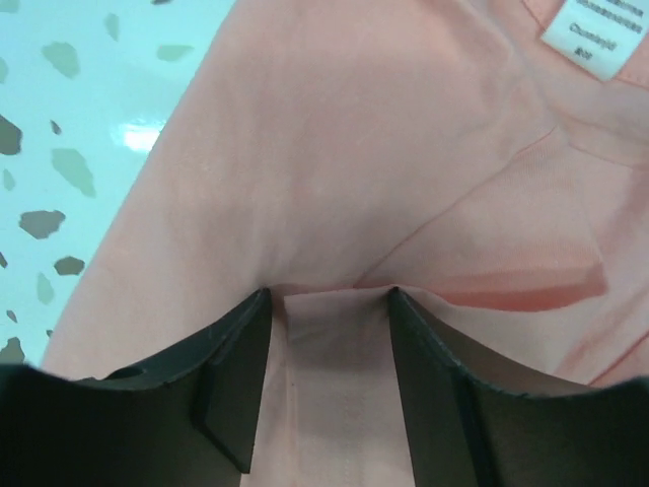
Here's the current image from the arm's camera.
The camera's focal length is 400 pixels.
The distance between the camera and the white neck tag near column 598, row 41 comes out to 4.9 in.
Between the spot at column 531, row 75 and the white neck tag near column 598, row 41, the distance is 0.8 in.
The depth at the spot at column 531, row 75 is 5.1 in.
The spot at column 406, row 100 sits 5.3 in from the camera.
The distance of the spot at column 406, row 100 from the spot at column 534, row 324 is about 3.6 in.
Along the camera's viewing axis, the spot at column 211, row 376 is 2.9 in out.
The spot at column 26, row 138 has a depth from the camera of 6.1 in.
